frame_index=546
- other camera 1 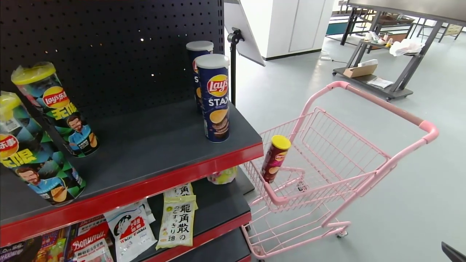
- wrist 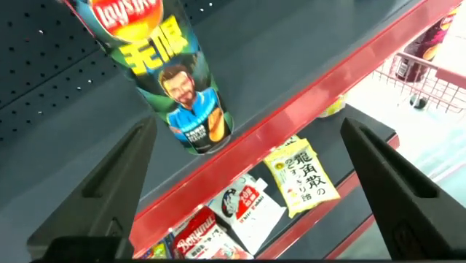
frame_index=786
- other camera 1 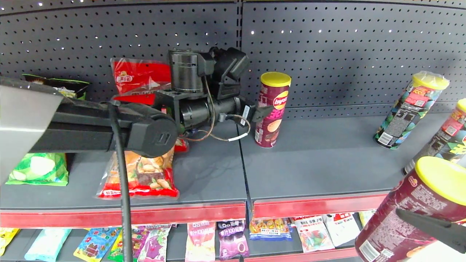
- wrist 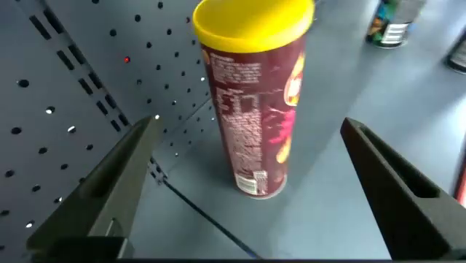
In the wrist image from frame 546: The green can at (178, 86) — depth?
~19.5 cm.
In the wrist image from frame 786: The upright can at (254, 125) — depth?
~17.8 cm.
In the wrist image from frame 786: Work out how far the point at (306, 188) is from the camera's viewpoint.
~28.5 cm.
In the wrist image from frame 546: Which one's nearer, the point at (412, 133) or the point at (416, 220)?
The point at (416, 220).
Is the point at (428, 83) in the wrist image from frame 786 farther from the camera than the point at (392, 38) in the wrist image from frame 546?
Yes.
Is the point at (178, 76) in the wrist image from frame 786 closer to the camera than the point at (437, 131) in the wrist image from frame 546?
Yes.
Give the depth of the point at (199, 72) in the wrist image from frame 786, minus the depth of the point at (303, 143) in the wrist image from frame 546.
-38.7 cm.
